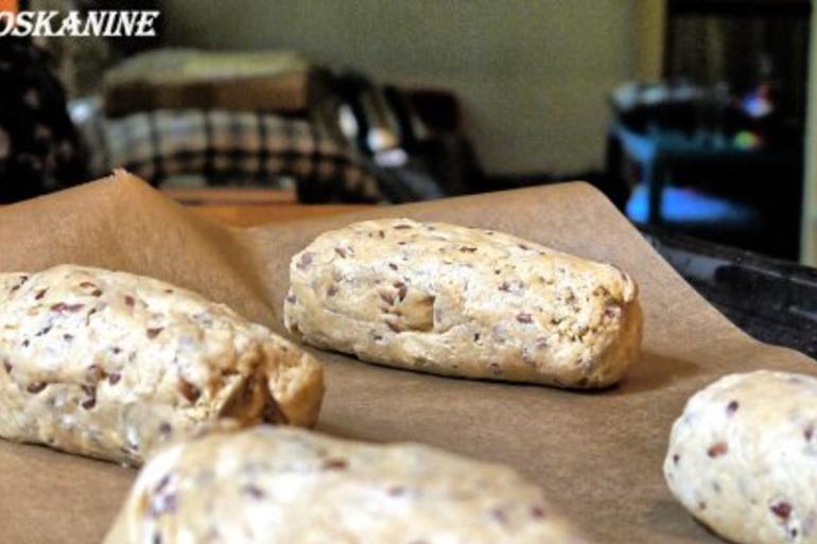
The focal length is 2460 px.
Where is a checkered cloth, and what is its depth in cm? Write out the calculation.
Pixel: (238, 153)
Endpoints: (101, 132), (372, 175)
Size in the image = sqrt((372 - 101)^2 + (175 - 132)^2) = 274 px
True size ≈ 33.0 cm
Distance = focal length * true size / size in the image = 2460 * 33.0 / 274 = 296.3 cm
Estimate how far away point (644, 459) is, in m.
1.897
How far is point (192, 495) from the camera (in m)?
1.553
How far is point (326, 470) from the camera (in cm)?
154.0
